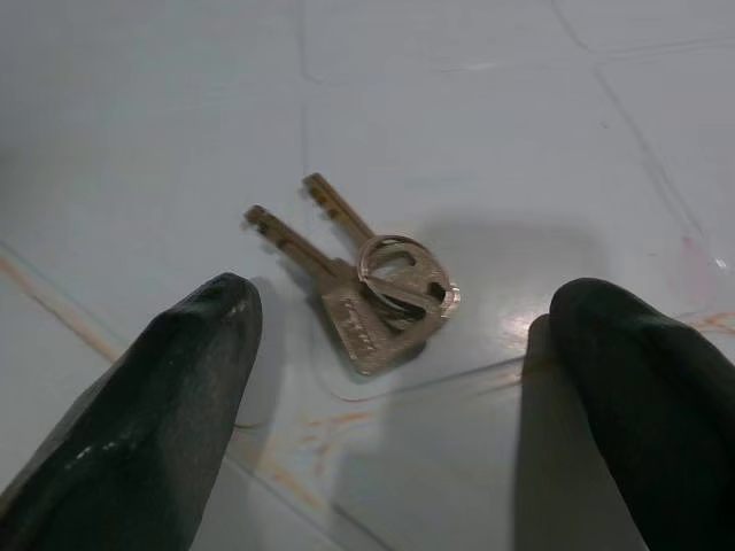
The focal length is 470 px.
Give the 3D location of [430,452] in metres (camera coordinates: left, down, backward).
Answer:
(-0.013, 0.038, -0.096)

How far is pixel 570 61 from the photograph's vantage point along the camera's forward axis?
0.17 m

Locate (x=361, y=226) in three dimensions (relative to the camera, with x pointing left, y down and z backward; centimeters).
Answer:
(0.2, -1.1, -12.3)

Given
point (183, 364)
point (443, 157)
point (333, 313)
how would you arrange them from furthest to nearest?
1. point (443, 157)
2. point (333, 313)
3. point (183, 364)

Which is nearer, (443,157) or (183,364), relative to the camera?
(183,364)

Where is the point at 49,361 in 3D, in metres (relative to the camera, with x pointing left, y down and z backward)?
(0.073, 0.021, -0.107)

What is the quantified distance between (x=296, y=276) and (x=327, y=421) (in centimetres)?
3.9

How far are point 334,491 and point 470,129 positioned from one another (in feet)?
0.38

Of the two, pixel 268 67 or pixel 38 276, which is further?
pixel 268 67

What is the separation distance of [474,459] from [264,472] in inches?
1.68

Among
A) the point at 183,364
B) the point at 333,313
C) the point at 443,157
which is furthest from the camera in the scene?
the point at 443,157

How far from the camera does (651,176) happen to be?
0.457 feet

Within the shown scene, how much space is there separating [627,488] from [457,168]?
0.303 feet

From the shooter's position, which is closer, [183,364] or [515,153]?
[183,364]

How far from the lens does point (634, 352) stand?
81 mm

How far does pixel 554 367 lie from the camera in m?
0.12

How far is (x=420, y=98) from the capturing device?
16.1 centimetres

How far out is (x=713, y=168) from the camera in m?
0.14

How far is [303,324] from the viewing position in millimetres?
113

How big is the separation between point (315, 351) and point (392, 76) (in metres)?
0.11

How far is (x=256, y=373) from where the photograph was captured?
0.11m

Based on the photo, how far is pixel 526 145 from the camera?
14.7 centimetres

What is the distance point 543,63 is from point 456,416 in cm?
14.0
